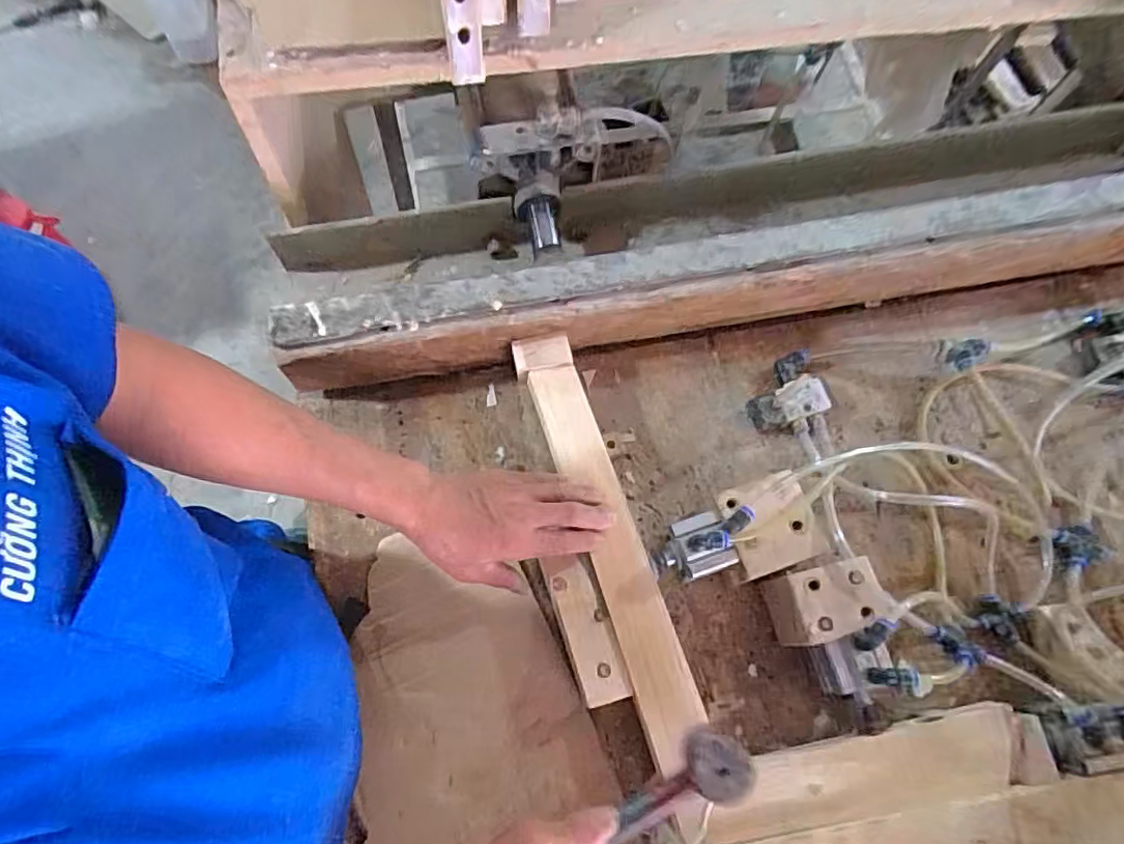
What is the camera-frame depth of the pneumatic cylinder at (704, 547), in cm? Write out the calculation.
Edge pixels: (653, 555), (753, 521)
Real span across the line of sight: about 9.6 cm
Span in the image = sqrt((753 - 653)^2 + (555 - 521)^2) = 106 px
Focal length: about 620 px
Depth = focal length * real span / span in the image = 620 * 9.6 / 106 = 56.2 cm
